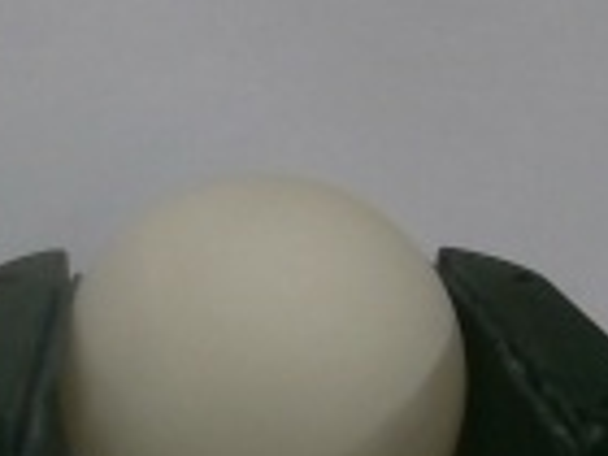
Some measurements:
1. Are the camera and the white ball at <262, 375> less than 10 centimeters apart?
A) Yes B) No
A
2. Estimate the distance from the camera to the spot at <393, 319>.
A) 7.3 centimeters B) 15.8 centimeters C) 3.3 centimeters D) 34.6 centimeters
A
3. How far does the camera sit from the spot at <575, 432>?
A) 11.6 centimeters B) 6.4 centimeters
B
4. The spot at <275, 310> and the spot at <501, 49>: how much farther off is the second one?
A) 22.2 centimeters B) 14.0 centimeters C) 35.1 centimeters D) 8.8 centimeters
A
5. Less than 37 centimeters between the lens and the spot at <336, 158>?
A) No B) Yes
B
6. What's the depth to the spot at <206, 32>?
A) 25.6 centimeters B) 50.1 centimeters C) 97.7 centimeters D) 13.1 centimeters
A
